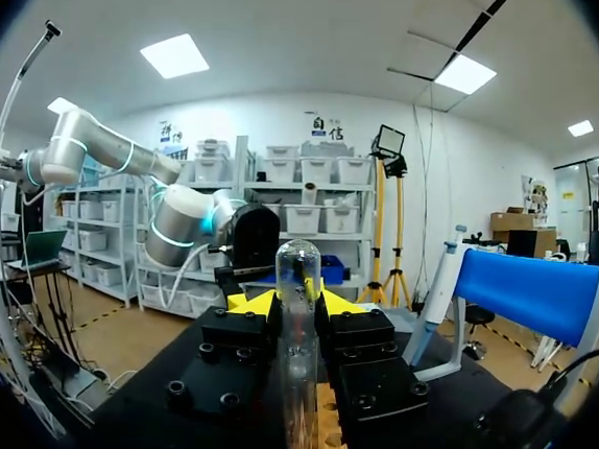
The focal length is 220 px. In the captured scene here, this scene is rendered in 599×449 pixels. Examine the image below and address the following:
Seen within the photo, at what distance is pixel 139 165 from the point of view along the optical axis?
1.719ft

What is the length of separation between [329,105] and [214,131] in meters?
1.417

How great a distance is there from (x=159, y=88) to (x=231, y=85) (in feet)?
3.237

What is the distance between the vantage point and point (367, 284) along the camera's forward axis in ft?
5.694

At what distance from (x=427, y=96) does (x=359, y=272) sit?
2301 mm

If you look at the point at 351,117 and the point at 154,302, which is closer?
the point at 154,302

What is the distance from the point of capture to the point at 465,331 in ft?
4.935

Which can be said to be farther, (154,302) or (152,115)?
(152,115)

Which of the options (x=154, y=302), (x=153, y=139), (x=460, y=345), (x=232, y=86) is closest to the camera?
(x=460, y=345)

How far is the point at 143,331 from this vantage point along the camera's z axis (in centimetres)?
146.0

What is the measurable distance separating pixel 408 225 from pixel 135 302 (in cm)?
338.5

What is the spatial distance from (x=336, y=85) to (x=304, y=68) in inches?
18.59

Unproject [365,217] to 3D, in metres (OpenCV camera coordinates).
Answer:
(0.651, -0.064, 2.099)

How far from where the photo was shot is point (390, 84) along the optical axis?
1985mm

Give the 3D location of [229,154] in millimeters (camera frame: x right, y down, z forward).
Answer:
(-720, -713, 2086)

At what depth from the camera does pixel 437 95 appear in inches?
78.14

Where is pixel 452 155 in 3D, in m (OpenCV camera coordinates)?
(2.038, -0.896, 2.306)

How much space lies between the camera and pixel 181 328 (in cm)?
170.2

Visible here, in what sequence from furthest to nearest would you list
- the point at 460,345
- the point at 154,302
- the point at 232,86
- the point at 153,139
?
the point at 153,139
the point at 232,86
the point at 154,302
the point at 460,345

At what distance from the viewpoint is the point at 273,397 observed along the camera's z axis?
0.965ft

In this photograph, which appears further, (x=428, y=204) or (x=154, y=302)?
(x=428, y=204)

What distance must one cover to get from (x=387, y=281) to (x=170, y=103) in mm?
3479

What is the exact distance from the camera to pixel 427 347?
16.09 inches
